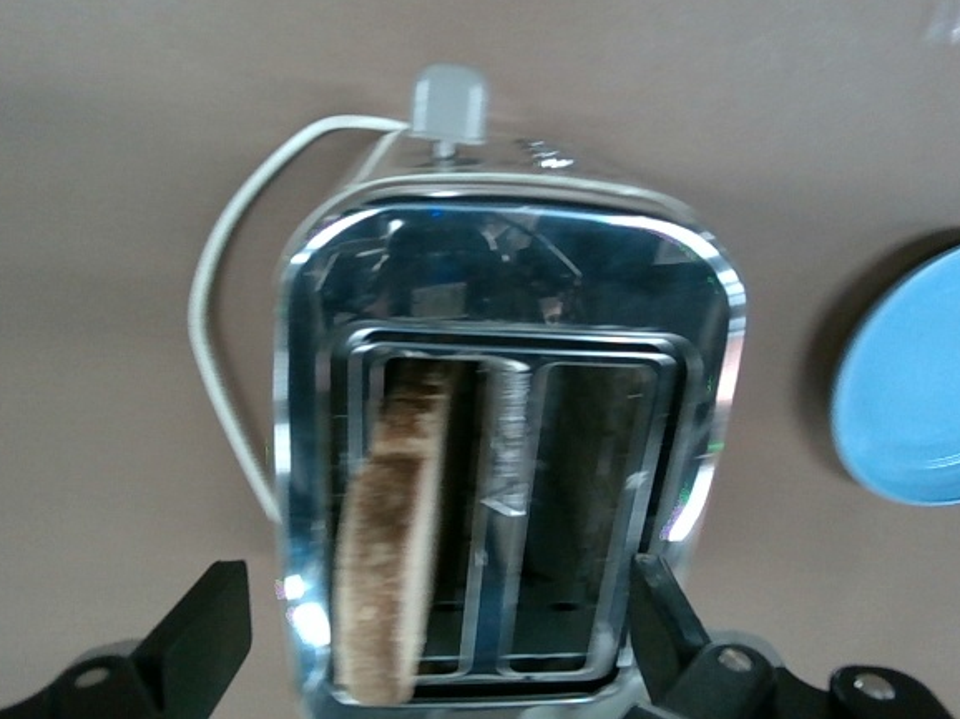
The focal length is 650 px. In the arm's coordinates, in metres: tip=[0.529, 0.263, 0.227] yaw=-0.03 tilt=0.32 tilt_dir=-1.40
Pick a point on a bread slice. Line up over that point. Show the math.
Bread slice: at (389, 522)
Where the gripper would land: (443, 463)
Gap right in the image ≈ -0.016 m
Gap up in the image ≈ 0.001 m
Image right, in the arm's axes = (cos(yaw), sin(yaw)) = (cos(-0.03), sin(-0.03)) = (1.000, -0.030)
Image up, in the arm's axes = (-sin(yaw), cos(yaw)) = (0.030, 1.000)
Move = gap right × image right + gap up × image up = -0.016 × (1.000, -0.030) + 0.001 × (0.030, 1.000) = (-0.016, 0.001) m
Target = tip + move = (0.529, 0.263) + (-0.016, 0.001) = (0.513, 0.264) m
Distance to move = √((-0.016)² + 0.001²) = 0.016 m
Lined up to begin with (within 0.02 m)? 0.016 < 0.02, so yes
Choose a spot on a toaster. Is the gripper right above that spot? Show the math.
Toaster: at (504, 263)
Where the gripper would land: (443, 463)
Gap right in the image ≈ 0.020 m
Gap up in the image ≈ 0.065 m
Image right, in the arm's axes = (cos(yaw), sin(yaw)) = (cos(-0.03), sin(-0.03)) = (1.000, -0.030)
Image up, in the arm's axes = (-sin(yaw), cos(yaw)) = (0.030, 1.000)
Move = gap right × image right + gap up × image up = 0.020 × (1.000, -0.030) + 0.065 × (0.030, 1.000) = (0.022, 0.064) m
Target = tip + move = (0.529, 0.263) + (0.022, 0.064) = (0.551, 0.327) m
Distance to move = √(0.022² + 0.064²) = 0.068 m
Lined up (within 0.02 m)? 0.068 ≥ 0.02, so no
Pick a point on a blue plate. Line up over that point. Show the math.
Blue plate: at (920, 404)
Where the gripper would land: (443, 463)
Gap right in the image ≈ 0.325 m
Gap up in the image ≈ -0.102 m (measured in the arm's xy plane; from this camera angle, the point appears above the landing spot)
Image right, in the arm's axes = (cos(yaw), sin(yaw)) = (cos(-0.03), sin(-0.03)) = (1.000, -0.030)
Image up, in the arm's axes = (-sin(yaw), cos(yaw)) = (0.030, 1.000)
Move = gap right × image right + gap up × image up = 0.325 × (1.000, -0.030) + (-0.102) × (0.030, 1.000) = (0.322, -0.112) m
Target = tip + move = (0.529, 0.263) + (0.322, -0.112) = (0.851, 0.151) m
Distance to move = √(0.322² + (-0.112)²) = 0.341 m
Lined up to begin with (within 0.02 m)? 0.341 ≥ 0.02, so no
